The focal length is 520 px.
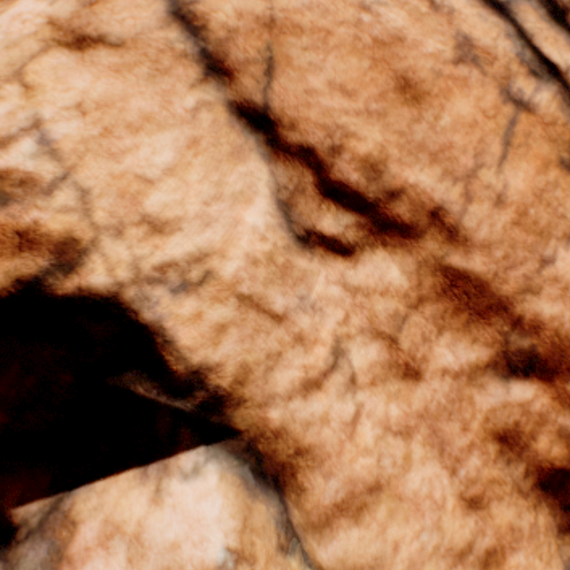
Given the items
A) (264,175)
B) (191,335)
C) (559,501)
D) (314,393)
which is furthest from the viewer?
(559,501)

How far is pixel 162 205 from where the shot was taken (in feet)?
10.2

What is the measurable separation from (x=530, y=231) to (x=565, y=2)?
2.45m

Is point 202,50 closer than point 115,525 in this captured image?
No

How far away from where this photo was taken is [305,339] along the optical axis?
10.7 feet

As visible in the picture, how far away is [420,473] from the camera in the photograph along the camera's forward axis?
11.0ft

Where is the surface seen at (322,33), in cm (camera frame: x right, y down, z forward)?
(28, -189, 385)

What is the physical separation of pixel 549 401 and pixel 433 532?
140 cm

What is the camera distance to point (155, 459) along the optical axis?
9.57 ft

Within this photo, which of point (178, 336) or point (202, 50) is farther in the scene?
point (202, 50)

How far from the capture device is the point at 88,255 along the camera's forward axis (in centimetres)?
288

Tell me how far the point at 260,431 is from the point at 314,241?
50.6 inches

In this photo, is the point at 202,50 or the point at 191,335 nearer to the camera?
the point at 191,335

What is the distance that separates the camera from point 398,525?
10.6 feet

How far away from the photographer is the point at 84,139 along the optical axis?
3050 millimetres

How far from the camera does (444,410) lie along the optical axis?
358 cm

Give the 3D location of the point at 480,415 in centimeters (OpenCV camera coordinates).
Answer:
(141, 94, 371)

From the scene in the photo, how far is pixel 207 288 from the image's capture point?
3.08 meters

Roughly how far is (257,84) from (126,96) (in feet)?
2.98

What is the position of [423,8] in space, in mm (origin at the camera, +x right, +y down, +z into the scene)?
(1159, -2300, 4264)

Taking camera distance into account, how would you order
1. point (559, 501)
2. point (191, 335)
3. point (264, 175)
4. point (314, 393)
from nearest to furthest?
1. point (191, 335)
2. point (314, 393)
3. point (264, 175)
4. point (559, 501)

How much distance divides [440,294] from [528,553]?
1.89 m

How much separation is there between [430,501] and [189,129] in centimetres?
285
